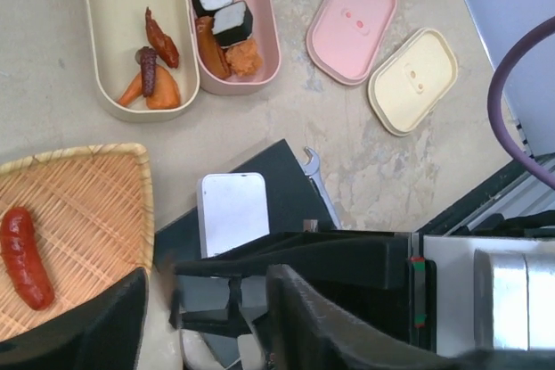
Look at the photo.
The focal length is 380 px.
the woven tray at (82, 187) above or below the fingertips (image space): above
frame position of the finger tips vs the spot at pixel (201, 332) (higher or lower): higher
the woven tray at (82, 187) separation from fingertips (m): 0.256
